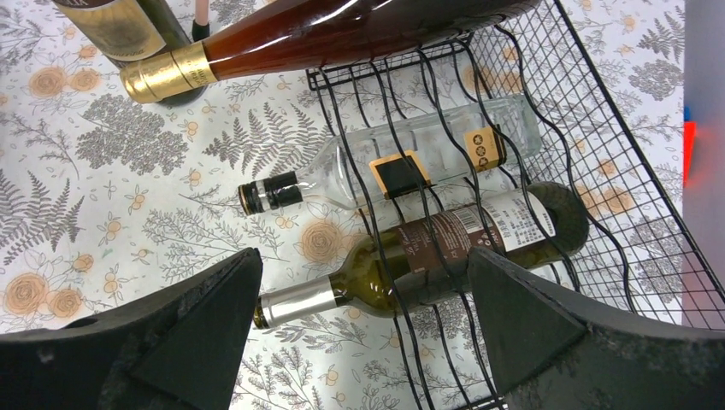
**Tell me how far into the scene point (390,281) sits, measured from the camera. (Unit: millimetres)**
I'd say 291 mm.

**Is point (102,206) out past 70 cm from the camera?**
No

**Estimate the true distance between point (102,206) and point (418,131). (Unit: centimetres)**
Roughly 33.3 cm in a straight line.

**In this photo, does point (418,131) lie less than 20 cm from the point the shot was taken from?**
No

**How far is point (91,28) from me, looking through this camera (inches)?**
The depth is 11.5 in.

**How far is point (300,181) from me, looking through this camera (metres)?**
It's about 0.325 m away.

